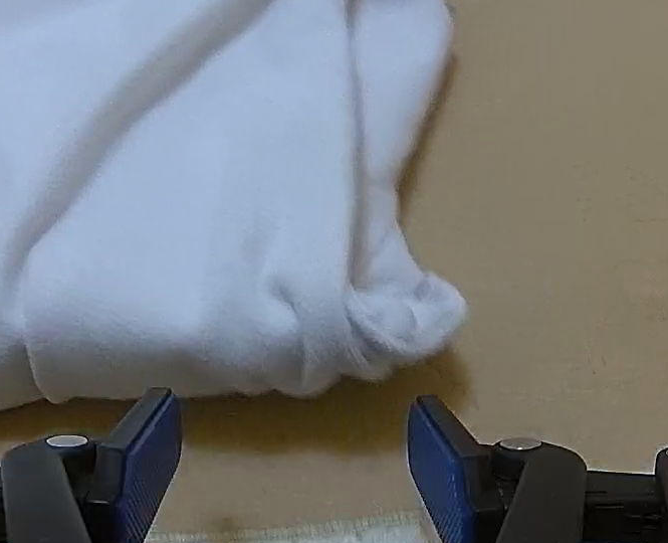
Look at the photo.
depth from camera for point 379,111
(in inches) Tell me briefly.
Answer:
It's about 9.8 inches away.
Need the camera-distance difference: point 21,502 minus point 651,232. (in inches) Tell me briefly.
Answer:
Depth difference is -6.4 inches.
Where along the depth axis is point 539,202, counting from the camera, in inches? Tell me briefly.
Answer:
10.1 inches, roughly.
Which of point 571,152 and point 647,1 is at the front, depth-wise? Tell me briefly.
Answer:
Point 571,152 is closer to the camera.
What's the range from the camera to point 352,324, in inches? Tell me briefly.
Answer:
It's roughly 6.9 inches from the lens.
